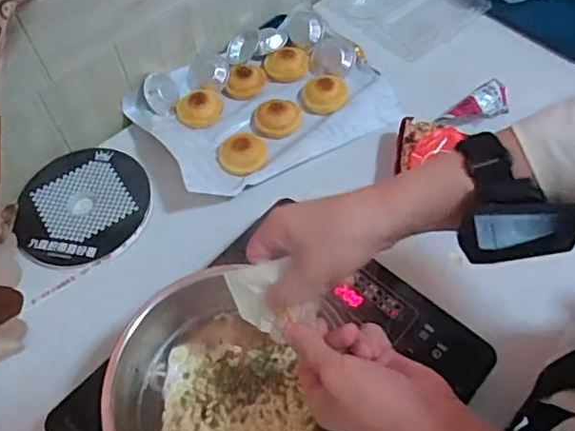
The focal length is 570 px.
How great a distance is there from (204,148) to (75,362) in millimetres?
306

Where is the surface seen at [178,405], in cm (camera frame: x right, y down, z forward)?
(-9.9, 16.7, 52.6)

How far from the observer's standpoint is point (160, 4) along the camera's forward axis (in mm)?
745

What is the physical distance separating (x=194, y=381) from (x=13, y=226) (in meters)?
0.36

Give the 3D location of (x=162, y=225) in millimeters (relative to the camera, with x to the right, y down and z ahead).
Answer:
(-161, 11, 727)

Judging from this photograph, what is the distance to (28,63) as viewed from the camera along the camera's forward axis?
65.2 cm

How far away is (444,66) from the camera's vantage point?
86.2 centimetres

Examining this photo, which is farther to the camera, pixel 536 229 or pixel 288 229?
pixel 288 229

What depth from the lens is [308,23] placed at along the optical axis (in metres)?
0.85

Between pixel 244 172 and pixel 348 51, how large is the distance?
0.26 m

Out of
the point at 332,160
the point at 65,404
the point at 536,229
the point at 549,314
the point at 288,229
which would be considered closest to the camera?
the point at 536,229

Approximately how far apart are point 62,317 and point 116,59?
0.34 m

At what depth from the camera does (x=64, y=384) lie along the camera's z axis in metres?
0.64

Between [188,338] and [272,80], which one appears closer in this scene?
[188,338]

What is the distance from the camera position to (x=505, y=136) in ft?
1.30

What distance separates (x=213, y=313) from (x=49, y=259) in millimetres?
258

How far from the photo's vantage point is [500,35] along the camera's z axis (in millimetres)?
880

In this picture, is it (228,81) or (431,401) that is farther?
(228,81)

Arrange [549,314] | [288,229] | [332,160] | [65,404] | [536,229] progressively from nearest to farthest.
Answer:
[536,229]
[288,229]
[65,404]
[549,314]
[332,160]

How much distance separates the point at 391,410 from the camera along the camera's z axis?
370 mm

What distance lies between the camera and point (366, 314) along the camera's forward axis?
0.61 m

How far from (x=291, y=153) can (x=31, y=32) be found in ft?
1.16

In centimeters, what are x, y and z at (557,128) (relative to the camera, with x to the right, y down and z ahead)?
(17.3, -5.7, 38.3)
